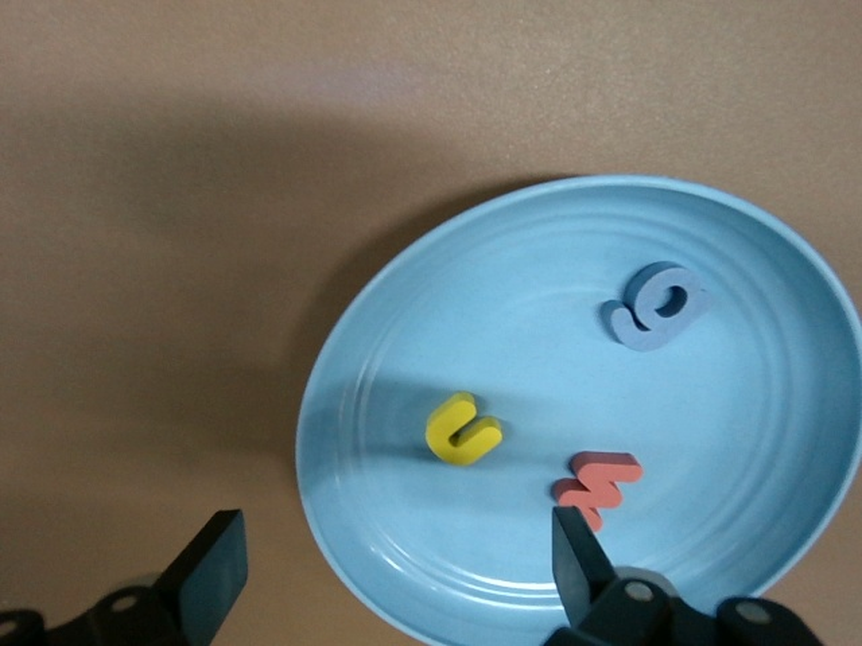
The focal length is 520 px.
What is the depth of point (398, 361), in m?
0.184
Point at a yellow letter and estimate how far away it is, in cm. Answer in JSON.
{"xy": [462, 428], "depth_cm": 19.6}
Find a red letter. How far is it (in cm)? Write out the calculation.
Position in the image: (595, 482)
Opposite edges: (569, 460), (622, 500)
Size in pixels = √((622 - 569)² + (500 - 460)²) = 66 px
True size ≈ 2.6 cm
Depth = focal length × true size / size in pixels = 520 × 2.6 / 66 = 20.5 cm
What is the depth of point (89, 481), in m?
0.203
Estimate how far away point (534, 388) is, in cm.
19.2
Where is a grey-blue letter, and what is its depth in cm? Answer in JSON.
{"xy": [657, 306], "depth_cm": 18.1}
